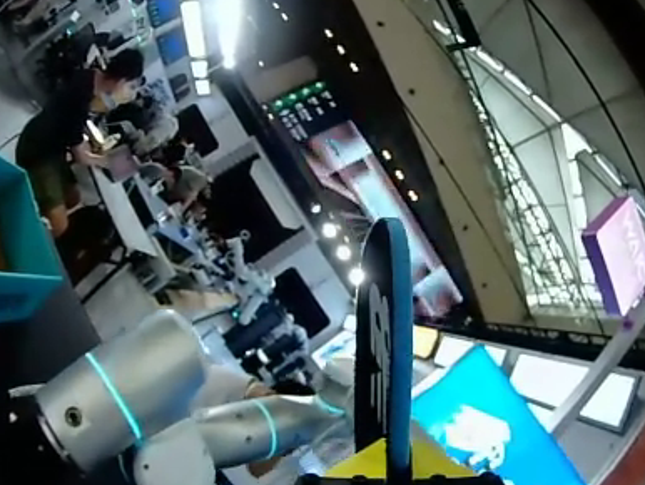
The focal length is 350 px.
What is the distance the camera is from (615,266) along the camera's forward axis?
152.5 cm

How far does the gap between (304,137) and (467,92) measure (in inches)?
116.78

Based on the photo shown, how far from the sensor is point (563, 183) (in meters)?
4.130

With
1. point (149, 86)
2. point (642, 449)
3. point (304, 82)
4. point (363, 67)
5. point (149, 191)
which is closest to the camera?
point (642, 449)

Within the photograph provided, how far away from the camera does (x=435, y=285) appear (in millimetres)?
6269

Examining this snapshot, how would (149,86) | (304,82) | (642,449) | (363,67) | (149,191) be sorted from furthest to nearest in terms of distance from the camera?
(304,82) > (363,67) > (149,86) > (149,191) > (642,449)

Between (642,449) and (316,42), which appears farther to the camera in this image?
(316,42)

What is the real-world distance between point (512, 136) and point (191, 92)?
5.527 m

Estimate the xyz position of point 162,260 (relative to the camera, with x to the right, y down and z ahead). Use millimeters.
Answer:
(-1169, 81, 2393)

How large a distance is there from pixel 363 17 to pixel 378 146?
2509 millimetres

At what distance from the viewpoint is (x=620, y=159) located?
2.997 m

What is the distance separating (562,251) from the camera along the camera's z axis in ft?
14.551

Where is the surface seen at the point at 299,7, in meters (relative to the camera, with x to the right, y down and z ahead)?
(-0.683, -4.366, 5.531)

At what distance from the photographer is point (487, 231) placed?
222.32 inches

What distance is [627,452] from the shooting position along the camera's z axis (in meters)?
1.389

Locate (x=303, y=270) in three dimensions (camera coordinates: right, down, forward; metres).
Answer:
(-0.339, 0.474, 6.197)

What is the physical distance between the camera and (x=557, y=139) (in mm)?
3907

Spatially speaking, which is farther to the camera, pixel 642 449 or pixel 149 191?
pixel 149 191

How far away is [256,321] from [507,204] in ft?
14.475

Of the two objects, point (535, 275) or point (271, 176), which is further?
point (271, 176)

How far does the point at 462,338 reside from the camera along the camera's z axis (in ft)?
15.848

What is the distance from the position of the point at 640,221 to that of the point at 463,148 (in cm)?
423.9

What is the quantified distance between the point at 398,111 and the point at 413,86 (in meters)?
0.534
